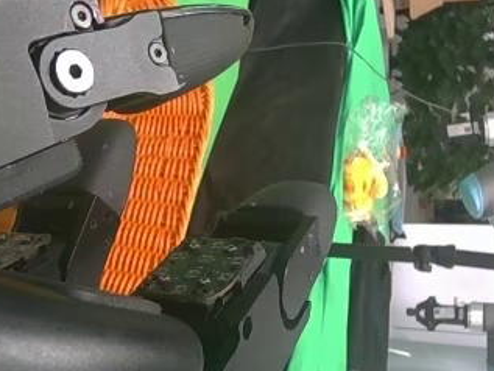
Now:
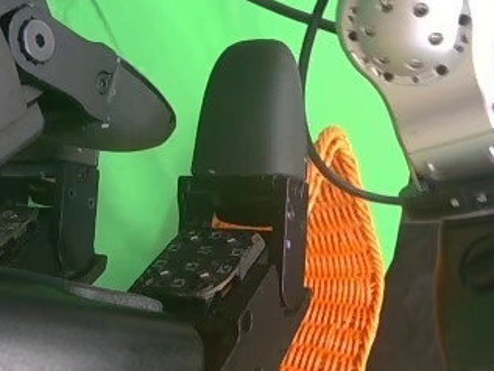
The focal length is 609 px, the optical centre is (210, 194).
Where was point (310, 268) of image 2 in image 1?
hidden
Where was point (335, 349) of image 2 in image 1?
[174, 155]
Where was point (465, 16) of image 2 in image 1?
out of view
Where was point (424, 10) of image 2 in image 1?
out of view
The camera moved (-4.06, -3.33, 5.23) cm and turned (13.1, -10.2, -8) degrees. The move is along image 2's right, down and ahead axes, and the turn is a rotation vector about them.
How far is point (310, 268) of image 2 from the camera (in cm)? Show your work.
Match in image 1: hidden, so can't triangulate
Depth by eye ≈ 53.1 cm
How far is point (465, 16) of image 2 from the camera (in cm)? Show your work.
Match in image 1: out of view, so can't triangulate
Depth by eye ≈ 20.8 cm
